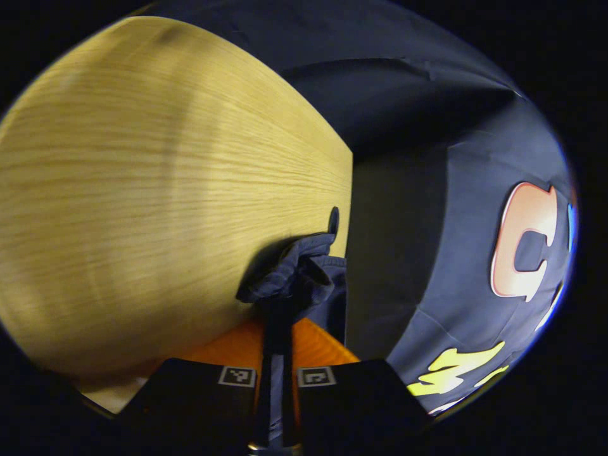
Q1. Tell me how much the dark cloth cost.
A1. Can't tell from the photo.

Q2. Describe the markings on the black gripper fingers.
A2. Small square black-and-white tags.

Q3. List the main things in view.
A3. Wooden surface, dark cloth, gripper with orange part, black covering, colourful letters.

Q4. What distance is the spot at pixel (371, 252) from the camera at in centimeters?
A4. 36.2

